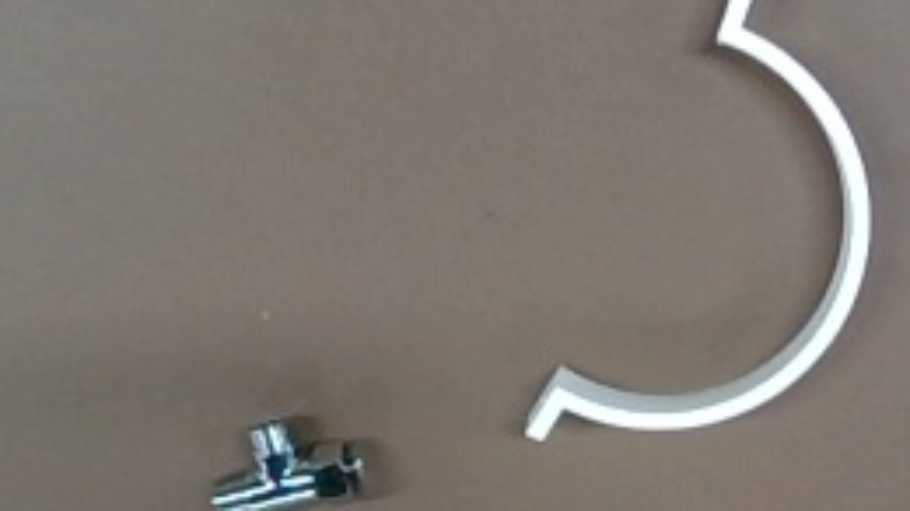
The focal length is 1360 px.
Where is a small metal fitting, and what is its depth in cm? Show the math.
Pixel: (288, 474)
Edges: (224, 477), (355, 451)
Span in pixels = √((355 − 224)² + (477 − 451)²) = 134 px
True span ≈ 5.5 cm
Depth = focal length × true span ÷ span in pixels = 1360 × 5.5 ÷ 134 = 55.8 cm
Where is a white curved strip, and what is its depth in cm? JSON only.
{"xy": [568, 393], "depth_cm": 53.5}
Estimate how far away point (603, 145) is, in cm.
53.2
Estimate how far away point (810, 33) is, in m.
0.522
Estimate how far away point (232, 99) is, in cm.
53.4
